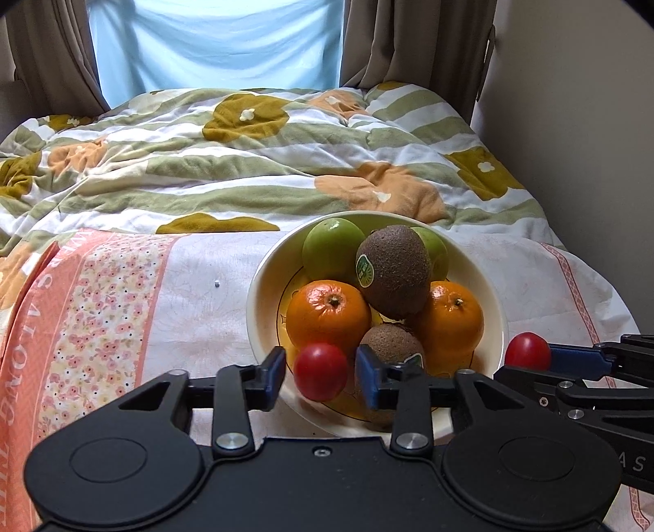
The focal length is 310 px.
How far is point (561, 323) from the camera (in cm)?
25.5
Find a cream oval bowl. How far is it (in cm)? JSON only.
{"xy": [280, 268], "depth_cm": 24.3}
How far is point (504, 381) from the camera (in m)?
0.133
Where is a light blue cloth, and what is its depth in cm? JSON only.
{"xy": [287, 59], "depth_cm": 108.5}
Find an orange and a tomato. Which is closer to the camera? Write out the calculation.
Orange: pixel (325, 311), depth ≈ 19.0 cm
Tomato: pixel (321, 364), depth ≈ 15.3 cm
Depths: 15.3 < 19.0
Closer: tomato
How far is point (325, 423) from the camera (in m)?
0.159
